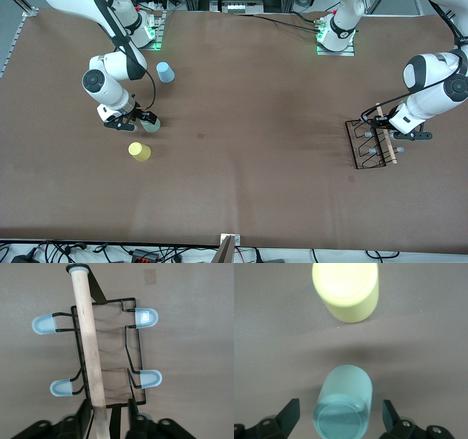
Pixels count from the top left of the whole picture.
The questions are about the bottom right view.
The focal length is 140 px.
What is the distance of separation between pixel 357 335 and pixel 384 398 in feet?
0.344

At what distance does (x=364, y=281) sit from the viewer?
0.113 m

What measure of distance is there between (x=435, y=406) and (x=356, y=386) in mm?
140

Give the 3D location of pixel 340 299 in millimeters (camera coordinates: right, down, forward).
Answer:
(-10, -43, 118)

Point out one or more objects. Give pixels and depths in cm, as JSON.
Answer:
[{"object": "mint cup", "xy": [343, 404], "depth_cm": 13.1}]

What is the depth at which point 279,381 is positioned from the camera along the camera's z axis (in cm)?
22.4

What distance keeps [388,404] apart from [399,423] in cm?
2.7

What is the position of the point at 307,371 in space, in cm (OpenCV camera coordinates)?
(-6.8, 3.2, 21.8)

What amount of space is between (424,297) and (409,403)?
154 mm

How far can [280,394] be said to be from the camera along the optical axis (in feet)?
0.745

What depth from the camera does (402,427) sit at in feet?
0.332

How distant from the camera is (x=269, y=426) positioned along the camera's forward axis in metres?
0.102

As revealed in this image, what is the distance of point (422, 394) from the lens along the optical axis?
210 millimetres

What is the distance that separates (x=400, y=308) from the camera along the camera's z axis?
19.4 cm

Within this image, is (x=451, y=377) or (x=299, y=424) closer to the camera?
(x=451, y=377)

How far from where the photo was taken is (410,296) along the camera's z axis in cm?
19.1

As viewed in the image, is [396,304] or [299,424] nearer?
[396,304]

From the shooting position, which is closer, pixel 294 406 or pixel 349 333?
pixel 294 406
